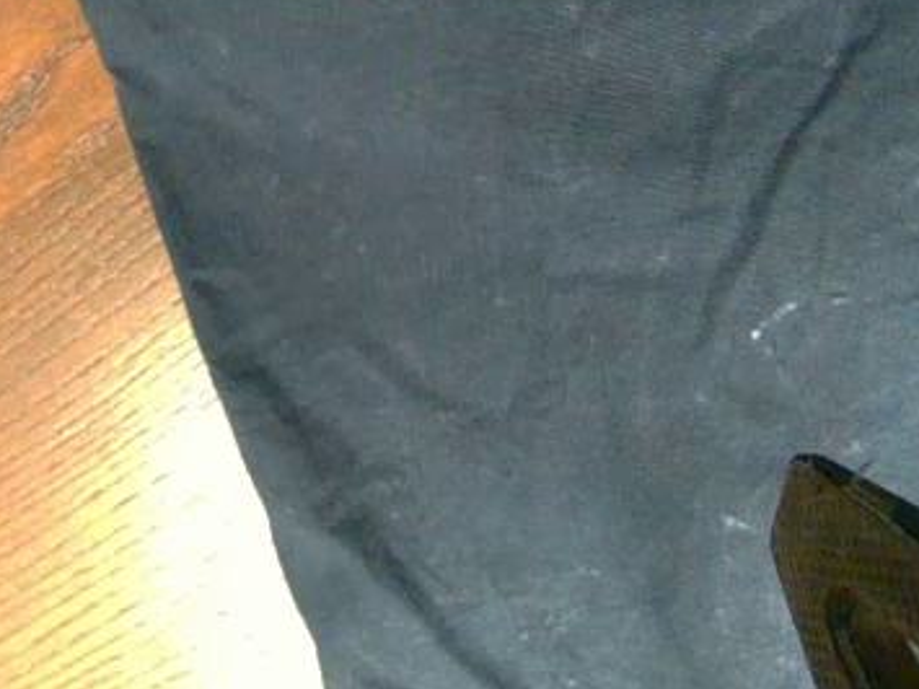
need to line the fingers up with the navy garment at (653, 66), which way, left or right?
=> Right
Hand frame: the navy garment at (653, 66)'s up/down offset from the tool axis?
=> 29 mm up
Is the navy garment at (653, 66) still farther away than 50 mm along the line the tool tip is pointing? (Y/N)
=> Y
